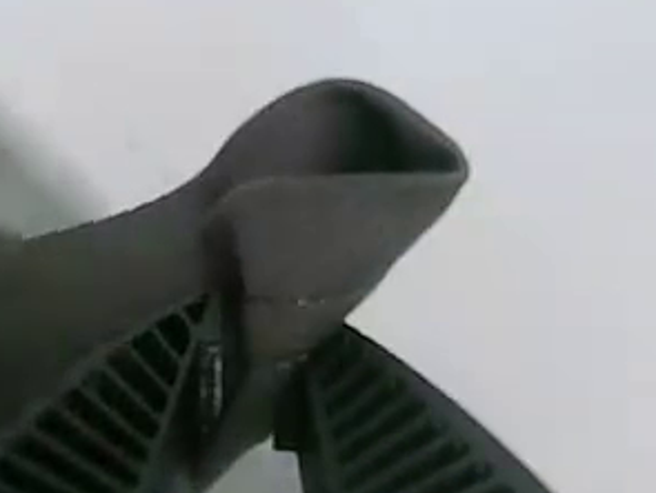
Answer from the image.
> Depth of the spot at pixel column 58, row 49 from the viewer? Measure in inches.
17.7 inches
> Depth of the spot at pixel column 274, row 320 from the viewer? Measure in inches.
5.2 inches
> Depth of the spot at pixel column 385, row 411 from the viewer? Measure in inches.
4.4 inches
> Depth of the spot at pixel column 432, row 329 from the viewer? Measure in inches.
21.1 inches
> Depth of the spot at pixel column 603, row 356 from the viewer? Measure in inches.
20.6 inches
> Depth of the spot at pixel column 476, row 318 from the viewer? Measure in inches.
20.6 inches
